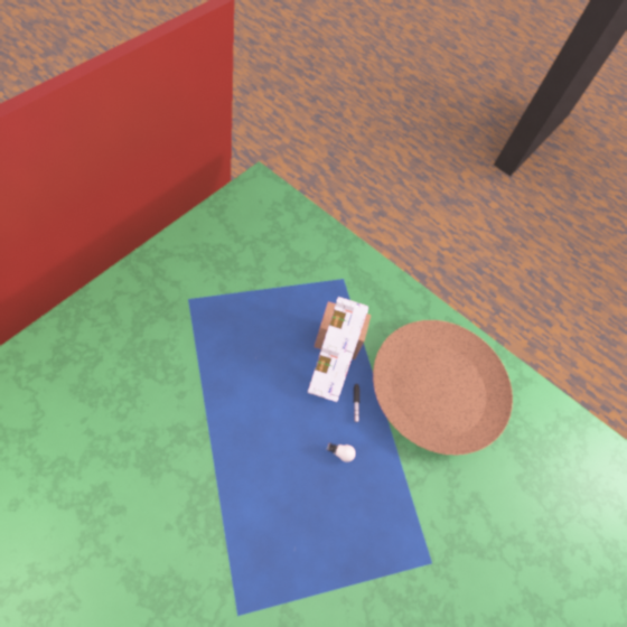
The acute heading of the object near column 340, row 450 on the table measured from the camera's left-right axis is 19°.
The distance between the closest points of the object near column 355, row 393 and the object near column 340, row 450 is 39 mm.
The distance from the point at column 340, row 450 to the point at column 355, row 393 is 93 mm.
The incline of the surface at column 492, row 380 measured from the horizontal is 29°.
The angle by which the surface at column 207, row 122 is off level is 90°.
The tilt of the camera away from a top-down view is 31°.
